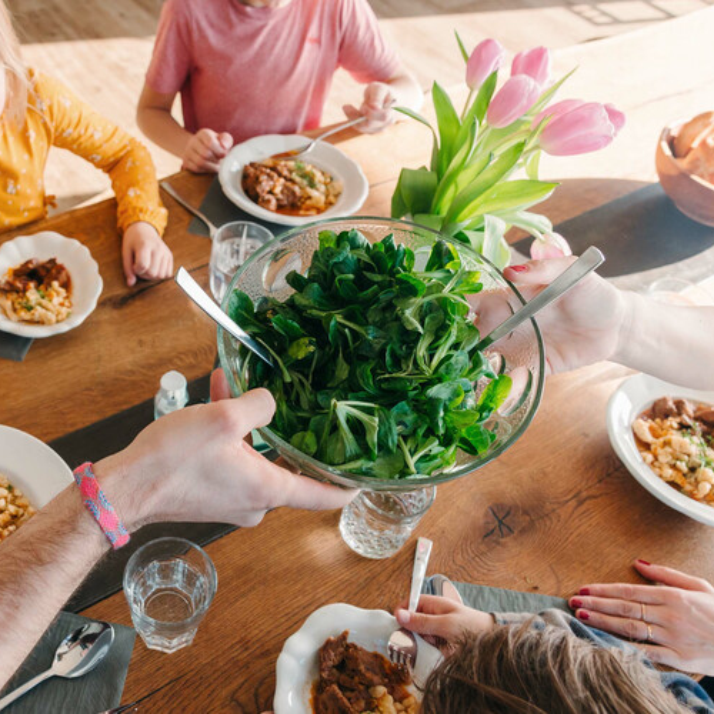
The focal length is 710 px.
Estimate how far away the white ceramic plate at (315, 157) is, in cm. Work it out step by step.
Edges: (218, 180), (368, 180)
True span parallel to the image plane ≈ 32.8 cm
Apparent span = 368 - 218 = 150 px
Distance = focal length * true span / apparent span = 710 * 32.8 / 150 = 155.3 cm
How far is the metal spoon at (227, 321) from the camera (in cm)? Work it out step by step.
Edges: (176, 273), (275, 366)
True span parallel to the image plane ≈ 14.7 cm
Apparent span = sqrt((275 - 176)^2 + (366 - 273)^2) = 136 px
Distance = focal length * true span / apparent span = 710 * 14.7 / 136 = 76.7 cm
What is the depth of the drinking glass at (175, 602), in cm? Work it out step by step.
Edges: (170, 537), (170, 653)
True span parallel to the image plane ≈ 15.5 cm
Apparent span = 653 - 537 = 116 px
Distance = focal length * true span / apparent span = 710 * 15.5 / 116 = 94.9 cm
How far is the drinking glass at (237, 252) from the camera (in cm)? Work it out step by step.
Edges: (269, 229), (213, 298)
True span parallel to the image plane ≈ 16.5 cm
Apparent span = sqrt((269 - 213)^2 + (298 - 229)^2) = 89 px
Distance = focal length * true span / apparent span = 710 * 16.5 / 89 = 131.6 cm
